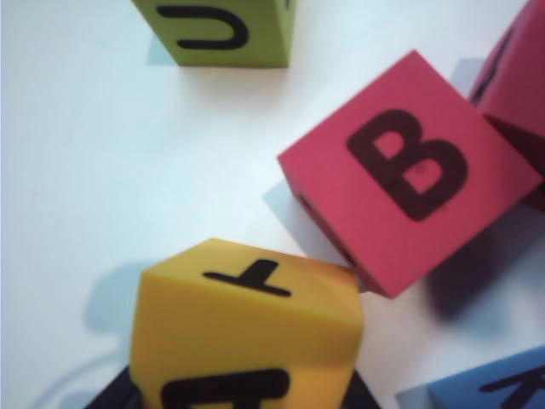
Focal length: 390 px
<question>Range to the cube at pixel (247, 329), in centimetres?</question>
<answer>Somewhere near 7.9cm.</answer>
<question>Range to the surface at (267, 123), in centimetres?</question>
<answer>Somewhere near 16.5cm.</answer>
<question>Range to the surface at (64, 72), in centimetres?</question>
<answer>Somewhere near 18.2cm.</answer>
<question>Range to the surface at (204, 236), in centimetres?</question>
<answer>Somewhere near 15.9cm.</answer>
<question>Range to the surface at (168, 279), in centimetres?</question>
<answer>Somewhere near 8.0cm.</answer>
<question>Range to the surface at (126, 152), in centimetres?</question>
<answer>Somewhere near 17.0cm.</answer>
